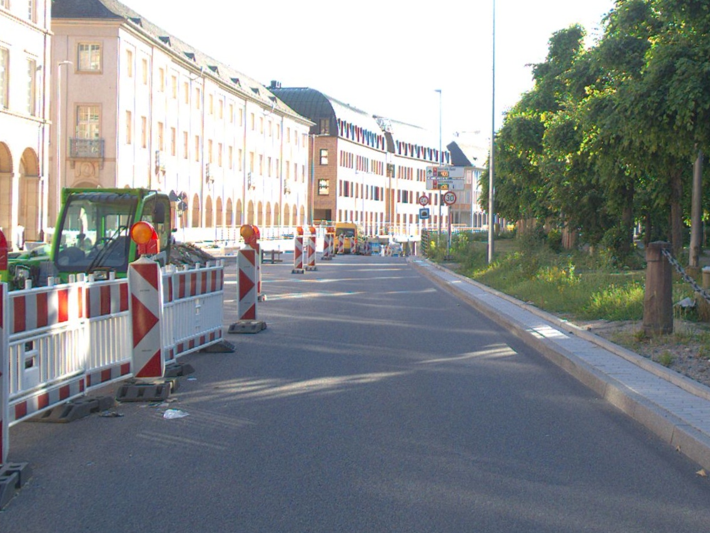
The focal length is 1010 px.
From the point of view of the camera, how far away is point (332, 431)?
307 inches

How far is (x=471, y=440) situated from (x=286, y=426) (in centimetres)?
151

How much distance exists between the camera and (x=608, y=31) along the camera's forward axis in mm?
30958

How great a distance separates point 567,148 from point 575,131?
0.70 metres

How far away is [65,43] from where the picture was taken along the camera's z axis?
62419 mm

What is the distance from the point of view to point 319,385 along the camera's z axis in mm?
10007

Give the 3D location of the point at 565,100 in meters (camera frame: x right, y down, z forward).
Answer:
(9.39, -7.04, 44.22)

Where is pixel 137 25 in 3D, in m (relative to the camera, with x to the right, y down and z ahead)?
(-15.07, -15.94, 71.17)

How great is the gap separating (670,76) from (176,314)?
50.5 feet

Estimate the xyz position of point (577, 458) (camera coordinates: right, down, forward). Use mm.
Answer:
(1501, 1239, 6781)

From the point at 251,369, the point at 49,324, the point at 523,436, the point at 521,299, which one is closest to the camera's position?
the point at 523,436

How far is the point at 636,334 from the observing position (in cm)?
1166

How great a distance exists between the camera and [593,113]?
2995 cm

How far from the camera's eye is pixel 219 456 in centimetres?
699

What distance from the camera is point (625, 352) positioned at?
10818 mm

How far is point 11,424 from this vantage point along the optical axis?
236 inches

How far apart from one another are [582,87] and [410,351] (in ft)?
87.9

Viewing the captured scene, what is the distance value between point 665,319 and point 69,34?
5673 cm

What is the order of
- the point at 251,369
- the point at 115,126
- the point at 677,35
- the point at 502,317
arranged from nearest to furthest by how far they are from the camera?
the point at 251,369 < the point at 502,317 < the point at 677,35 < the point at 115,126

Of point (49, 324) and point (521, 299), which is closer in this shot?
point (49, 324)

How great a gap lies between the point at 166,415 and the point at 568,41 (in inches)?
1784

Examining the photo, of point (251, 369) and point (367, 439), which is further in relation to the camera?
point (251, 369)

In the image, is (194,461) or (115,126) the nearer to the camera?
(194,461)
